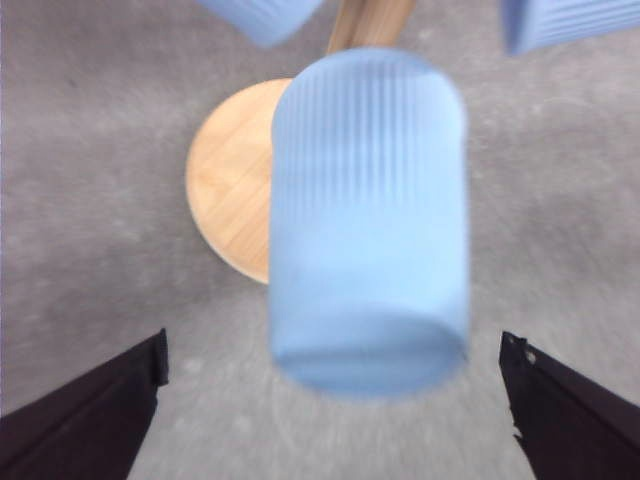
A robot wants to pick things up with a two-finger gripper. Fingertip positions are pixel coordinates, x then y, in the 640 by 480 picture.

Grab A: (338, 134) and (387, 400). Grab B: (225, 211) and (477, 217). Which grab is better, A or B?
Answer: B

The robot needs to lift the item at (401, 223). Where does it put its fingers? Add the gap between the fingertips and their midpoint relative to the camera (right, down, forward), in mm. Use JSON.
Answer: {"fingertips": [[231, 223], [468, 238]], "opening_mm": 81, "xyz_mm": [8, -3, 151]}

